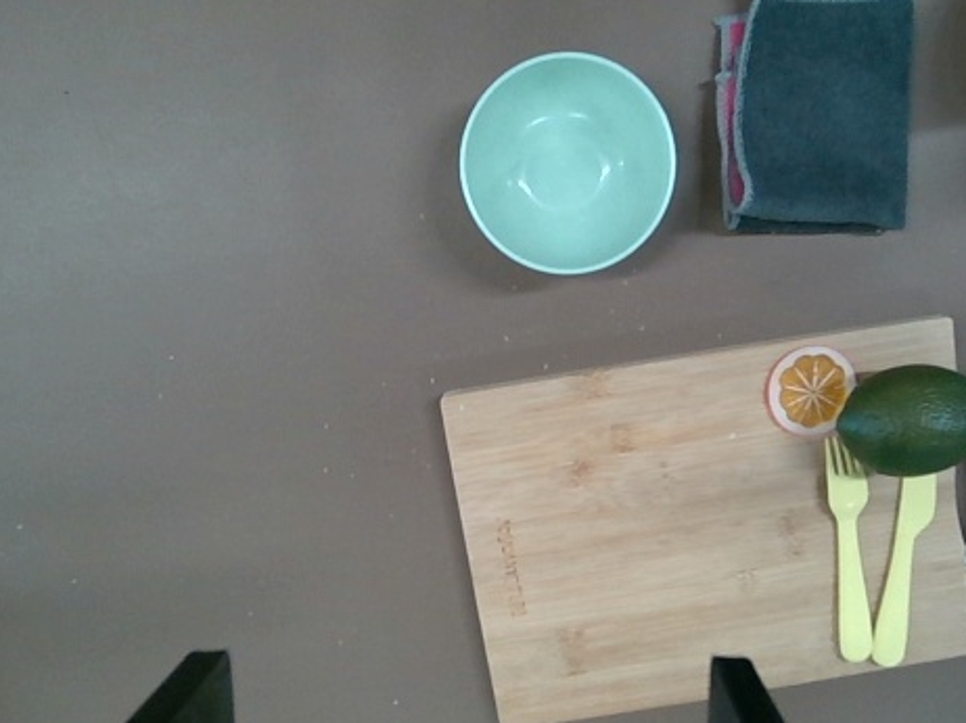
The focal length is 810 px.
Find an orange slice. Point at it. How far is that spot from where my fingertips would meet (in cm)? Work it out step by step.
Where the fingertips would meet: at (478, 676), depth ~ 16.4 cm
Orange slice: at (812, 379), depth ~ 51.0 cm
Ahead = object depth - fingertip depth = 51.0 - 16.4 = 34.6 cm
Right of the fingertips ~ 18.8 cm
Down from the fingertips ~ -6.1 cm
Total distance = sqrt(ahead**2 + right**2 + down**2) = sqrt(34.6**2 + 18.8**2 + (-6.1)**2) = 39.8 cm
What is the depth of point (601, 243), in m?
0.475
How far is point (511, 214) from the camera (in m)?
0.484
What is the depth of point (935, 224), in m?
0.511
